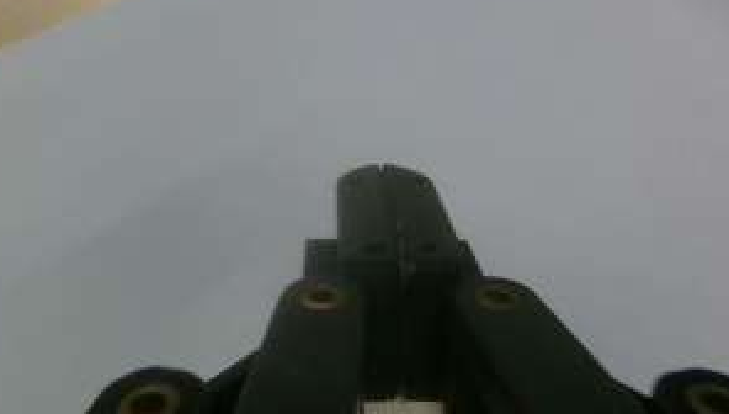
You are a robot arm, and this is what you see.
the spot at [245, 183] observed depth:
17.1 centimetres.
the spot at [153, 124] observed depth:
17.5 centimetres.
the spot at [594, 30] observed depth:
22.4 centimetres.
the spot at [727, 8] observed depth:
24.2 centimetres.
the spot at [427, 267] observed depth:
7.7 centimetres.
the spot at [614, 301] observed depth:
17.5 centimetres.
